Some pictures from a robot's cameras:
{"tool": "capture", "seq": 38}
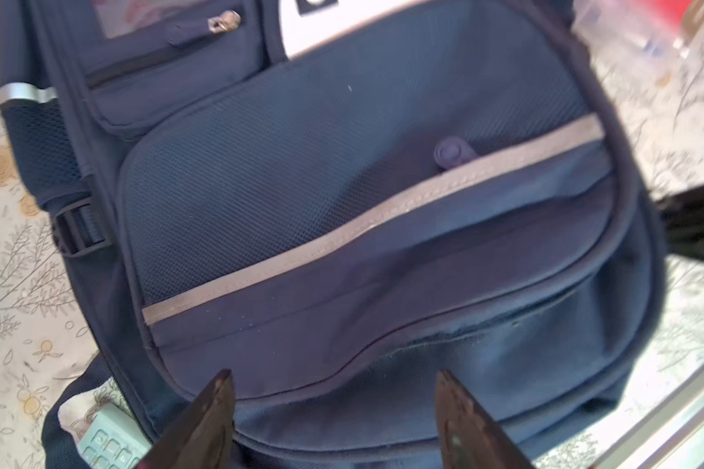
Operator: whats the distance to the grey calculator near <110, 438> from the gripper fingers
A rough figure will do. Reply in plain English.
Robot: Looks like 242 millimetres.
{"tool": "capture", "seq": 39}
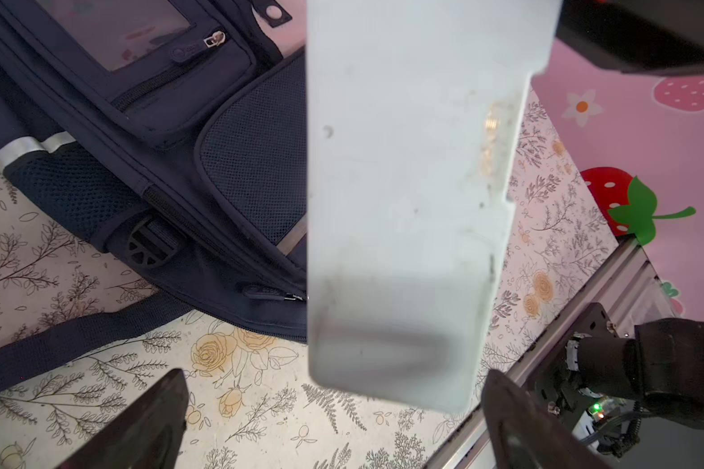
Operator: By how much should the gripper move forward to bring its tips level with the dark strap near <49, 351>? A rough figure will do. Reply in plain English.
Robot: About 78 millimetres.
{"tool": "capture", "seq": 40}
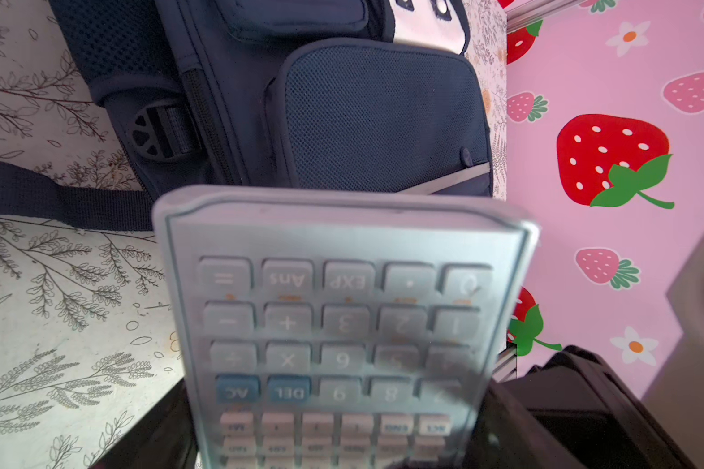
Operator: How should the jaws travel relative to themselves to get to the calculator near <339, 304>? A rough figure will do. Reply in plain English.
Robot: I'd say 1 millimetre right, 44 millimetres up and 14 millimetres back.
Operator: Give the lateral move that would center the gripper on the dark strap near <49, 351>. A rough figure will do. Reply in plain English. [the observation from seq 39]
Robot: Looks like 186 millimetres left.
